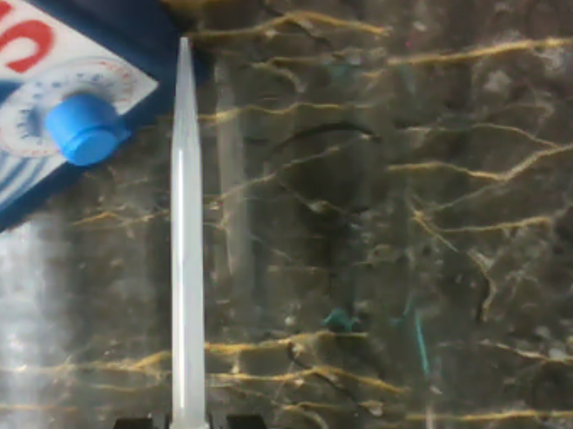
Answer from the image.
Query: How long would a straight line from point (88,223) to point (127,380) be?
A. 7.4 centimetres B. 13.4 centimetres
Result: A. 7.4 centimetres
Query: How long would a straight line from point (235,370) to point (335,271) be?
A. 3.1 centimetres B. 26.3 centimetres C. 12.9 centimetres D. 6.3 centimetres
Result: D. 6.3 centimetres
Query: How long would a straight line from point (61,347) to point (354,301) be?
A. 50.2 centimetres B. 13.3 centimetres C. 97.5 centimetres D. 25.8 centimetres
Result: B. 13.3 centimetres
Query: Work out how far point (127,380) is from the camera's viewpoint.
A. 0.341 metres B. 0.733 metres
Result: A. 0.341 metres
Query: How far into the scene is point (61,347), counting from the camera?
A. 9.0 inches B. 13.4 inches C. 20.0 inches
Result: B. 13.4 inches
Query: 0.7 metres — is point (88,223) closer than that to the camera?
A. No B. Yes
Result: B. Yes
